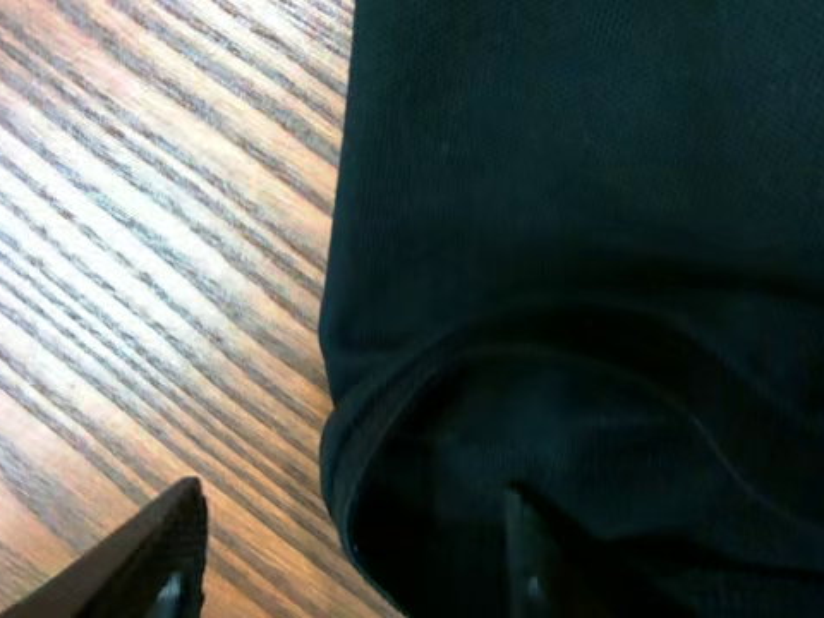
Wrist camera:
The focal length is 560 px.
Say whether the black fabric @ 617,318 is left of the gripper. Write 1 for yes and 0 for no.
0

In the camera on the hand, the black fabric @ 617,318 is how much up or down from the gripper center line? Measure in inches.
Just 1.1 inches up.

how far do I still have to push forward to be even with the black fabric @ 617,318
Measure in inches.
0.6 inches from the fingertips.

